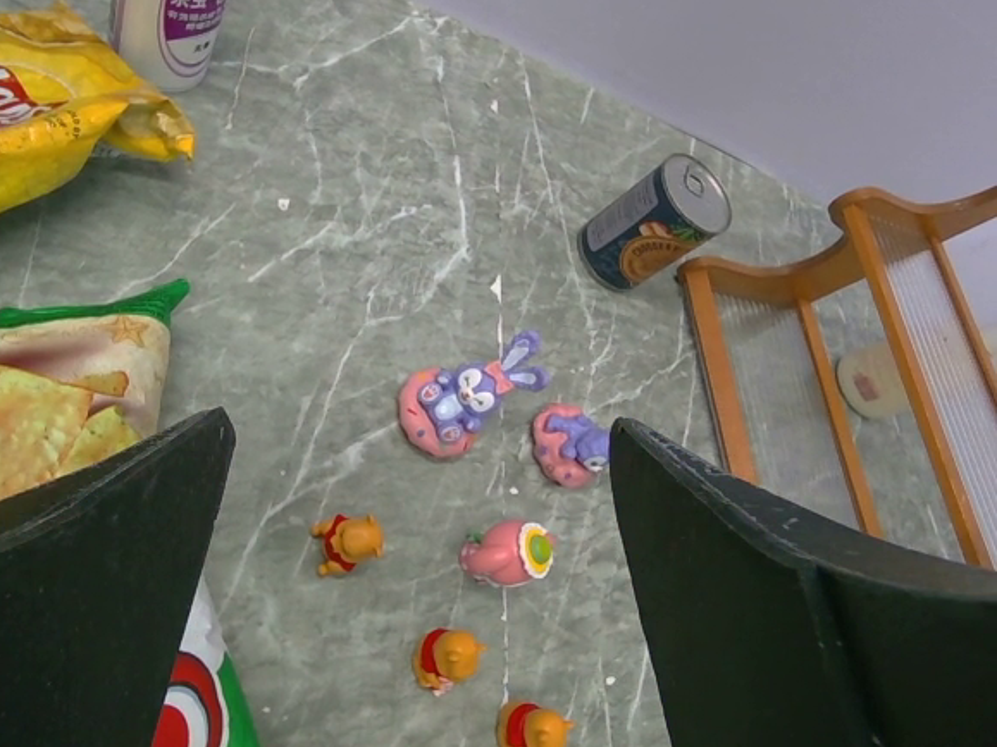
- After going 0.7 meters forward, am I still short of the tin can near (x=677, y=207)? Answer yes or no.
= no
- left or right of the jaws: the tin can near (x=677, y=207)
= right
- Lateral offset, tool tip to the purple-and-pink toy near (x=448, y=405) (metres)? Positive means right.
= +0.007
- Still short of the purple-and-pink toy near (x=448, y=405) after the jaws advance 0.11 meters straight ahead? Answer yes or no.
= yes
